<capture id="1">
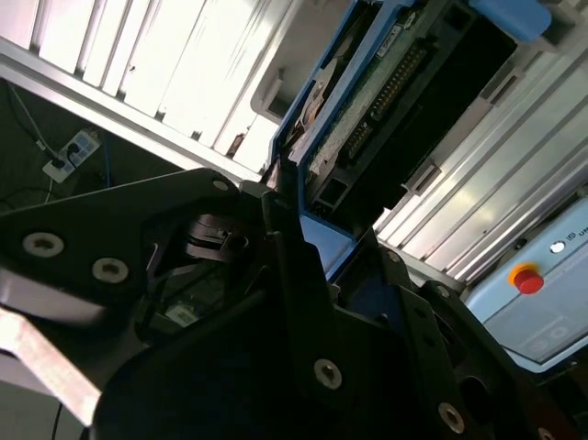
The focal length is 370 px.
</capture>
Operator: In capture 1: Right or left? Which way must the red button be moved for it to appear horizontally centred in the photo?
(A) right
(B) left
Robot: (B)
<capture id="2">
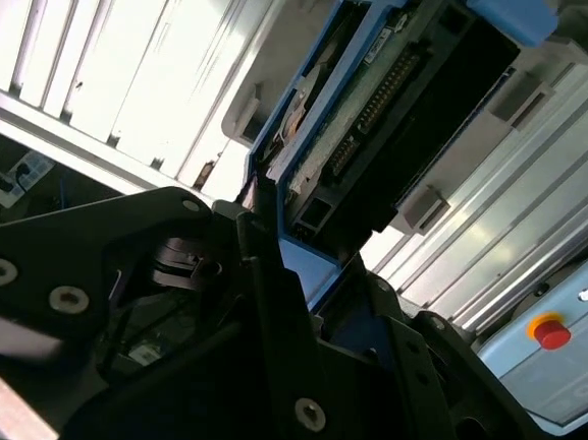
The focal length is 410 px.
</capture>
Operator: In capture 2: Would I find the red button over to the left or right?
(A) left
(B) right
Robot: (B)
